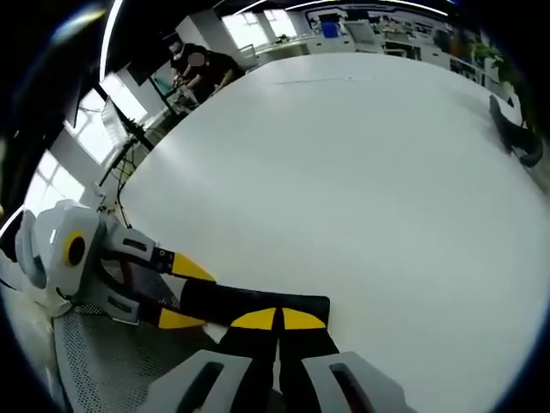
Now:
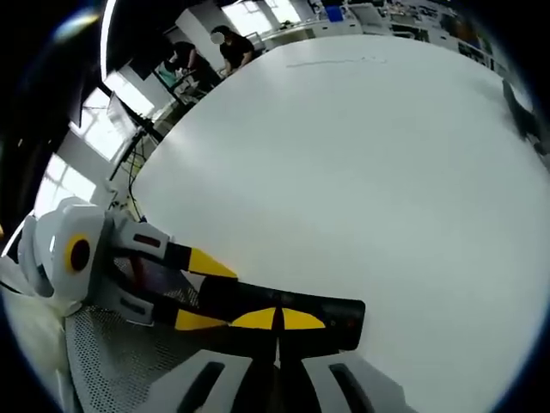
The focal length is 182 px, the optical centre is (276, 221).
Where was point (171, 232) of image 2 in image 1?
[156, 238]
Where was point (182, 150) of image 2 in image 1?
[173, 158]
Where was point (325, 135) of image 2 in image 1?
[307, 150]
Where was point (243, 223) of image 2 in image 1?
[227, 230]
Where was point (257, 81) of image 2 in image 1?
[248, 95]
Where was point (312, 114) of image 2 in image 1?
[297, 130]
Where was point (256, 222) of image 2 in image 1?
[239, 229]
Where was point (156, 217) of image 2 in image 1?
[143, 224]
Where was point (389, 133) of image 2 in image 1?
[368, 148]
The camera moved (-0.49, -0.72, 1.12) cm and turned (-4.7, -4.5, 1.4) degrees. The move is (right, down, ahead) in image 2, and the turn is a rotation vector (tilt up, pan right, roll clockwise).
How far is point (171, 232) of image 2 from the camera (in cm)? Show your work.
Same point in image 1: (156, 238)
Lens distortion: too large to triangulate
Depth ≈ 26.1 cm
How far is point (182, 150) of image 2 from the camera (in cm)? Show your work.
Same point in image 1: (173, 158)
Lens distortion: too large to triangulate
Depth ≈ 40.8 cm
